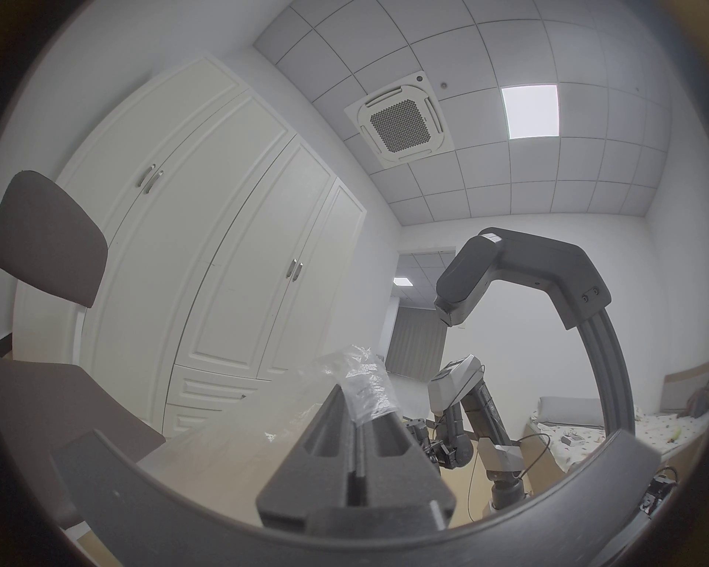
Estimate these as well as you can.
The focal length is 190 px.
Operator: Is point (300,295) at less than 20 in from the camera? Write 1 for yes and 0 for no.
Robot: 0
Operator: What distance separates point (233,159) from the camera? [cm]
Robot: 69.7 cm
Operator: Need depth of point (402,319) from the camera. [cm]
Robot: 680.8 cm
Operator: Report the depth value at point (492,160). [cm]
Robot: 159.8 cm
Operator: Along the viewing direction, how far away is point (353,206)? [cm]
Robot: 138.1 cm
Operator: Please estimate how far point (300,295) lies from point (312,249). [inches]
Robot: 11.0 in
